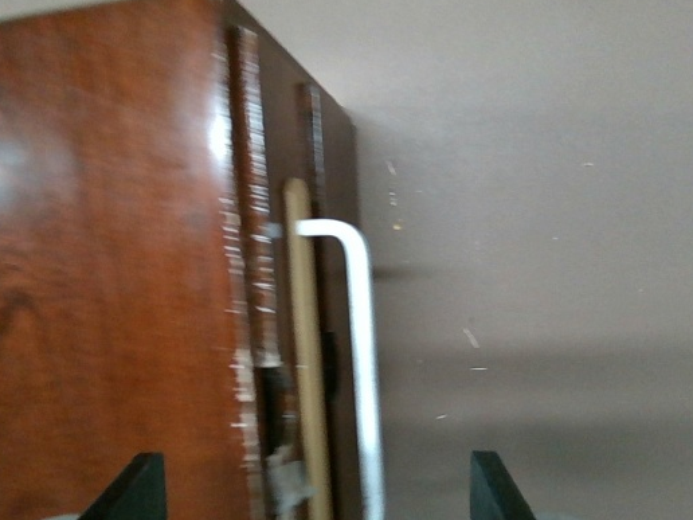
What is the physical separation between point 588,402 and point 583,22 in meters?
0.27

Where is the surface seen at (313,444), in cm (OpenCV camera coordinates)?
(-1.5, 8.5, 24.0)

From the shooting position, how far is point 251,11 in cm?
40.6

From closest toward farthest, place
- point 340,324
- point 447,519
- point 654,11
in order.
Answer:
point 340,324, point 654,11, point 447,519

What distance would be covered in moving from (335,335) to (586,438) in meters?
0.23

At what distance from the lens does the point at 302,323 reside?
241mm

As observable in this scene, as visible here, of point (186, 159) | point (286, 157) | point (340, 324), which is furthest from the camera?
point (340, 324)

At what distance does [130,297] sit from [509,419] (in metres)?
0.30

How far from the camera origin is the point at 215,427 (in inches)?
8.10

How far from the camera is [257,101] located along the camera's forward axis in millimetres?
210

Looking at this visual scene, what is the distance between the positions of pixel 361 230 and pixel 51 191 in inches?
9.05

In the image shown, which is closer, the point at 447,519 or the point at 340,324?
the point at 340,324

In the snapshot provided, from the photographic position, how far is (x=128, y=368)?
0.698 ft

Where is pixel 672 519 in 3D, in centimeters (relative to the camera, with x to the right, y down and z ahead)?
(23.6, 18.8, 36.9)

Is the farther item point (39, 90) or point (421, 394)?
point (421, 394)

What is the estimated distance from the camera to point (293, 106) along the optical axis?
25.1cm

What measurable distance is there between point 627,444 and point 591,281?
12.2 centimetres

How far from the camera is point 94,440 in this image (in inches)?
8.59

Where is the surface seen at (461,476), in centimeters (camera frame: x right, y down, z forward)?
(8.9, 16.8, 39.9)

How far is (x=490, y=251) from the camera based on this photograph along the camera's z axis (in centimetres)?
38.4

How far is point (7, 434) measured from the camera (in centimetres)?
22.7

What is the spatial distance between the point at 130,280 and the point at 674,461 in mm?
384
